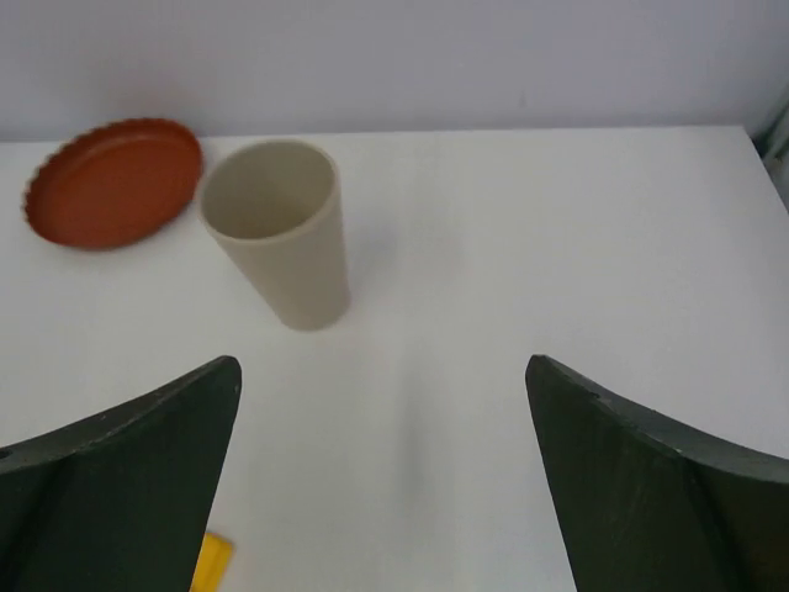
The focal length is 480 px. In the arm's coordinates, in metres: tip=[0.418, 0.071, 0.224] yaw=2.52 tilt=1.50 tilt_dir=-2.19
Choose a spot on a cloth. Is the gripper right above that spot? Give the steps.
Cloth: pixel (211, 561)
Where the gripper would land: (414, 512)
Gap right in the picture ≈ -0.128 m
Gap up in the picture ≈ -0.027 m
Picture right, in the arm's axes = (cos(yaw), sin(yaw)) = (cos(2.52), sin(2.52)) = (-0.813, 0.582)
Picture up, in the arm's axes = (-sin(yaw), cos(yaw)) = (-0.582, -0.813)
Move = gap right × picture right + gap up × picture up = -0.128 × (-0.813, 0.582) + (-0.027) × (-0.582, -0.813) = (0.120, -0.053) m
Goal = tip + move = (0.418, 0.071) + (0.120, -0.053) = (0.538, 0.018) m
Distance to move = √(0.120² + (-0.053)²) = 0.131 m
Lined up (within 0.02 m)? 0.131 ≥ 0.02, so no
